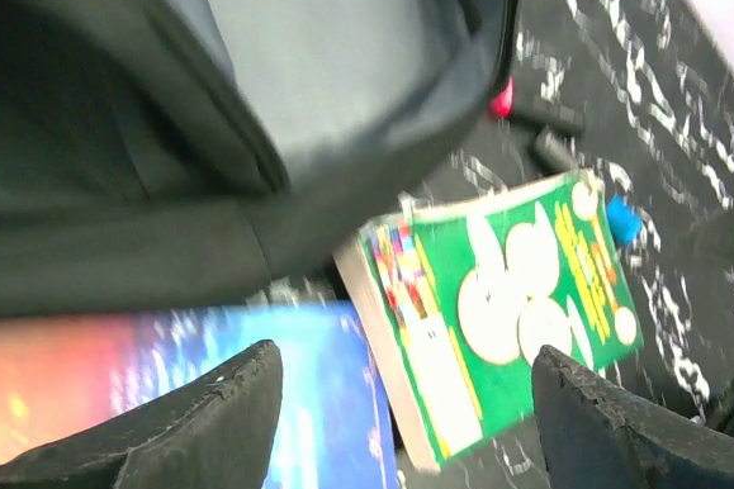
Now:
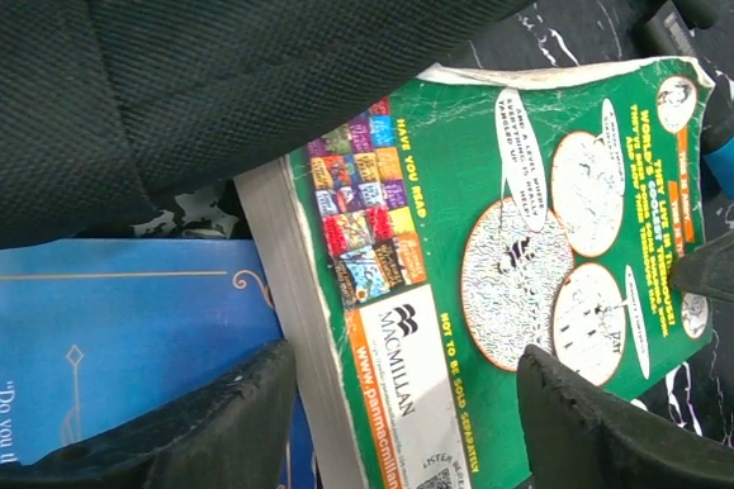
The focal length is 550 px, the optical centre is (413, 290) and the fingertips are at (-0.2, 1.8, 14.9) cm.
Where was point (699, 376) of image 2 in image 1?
[627, 369]
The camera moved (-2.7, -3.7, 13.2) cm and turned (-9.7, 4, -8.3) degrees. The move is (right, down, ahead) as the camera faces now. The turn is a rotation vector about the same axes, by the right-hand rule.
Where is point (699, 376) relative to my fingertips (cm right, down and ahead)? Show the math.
Same point in image 1: (627, 369)
Lens distortion: small
Without the rotation = (627, 369) rotated by (9.7, -4, 8.3) degrees = (575, 301)
Parallax in x = 575 − 699 = -124 px
Pixels from centre = 575 − 413 = 162 px
Depth = (focal length × move right − pixels from centre × move ahead) / parallax = (550 × (-2.7) − 162 × 13.2) / (-124) = (-1485 − 2138.4) / (-124) = -3623.4 / (-124) = 29.2 cm
Right of the camera = (x − centre x) × depth / focal length = (699 − 413) × 29.2 / 550 = 15.2 cm
Down from the camera = (y − centre y) × depth / focal length = (376 − 290) × 29.2 / 550 = 4.6 cm
From the fingertips = (right, down, depth) − fingertips = (15.2, 4.6, 29.2) − (-0.2, 1.8, 14.9) = (15.4, 2.8, 14.3) cm
Between the fingers? no
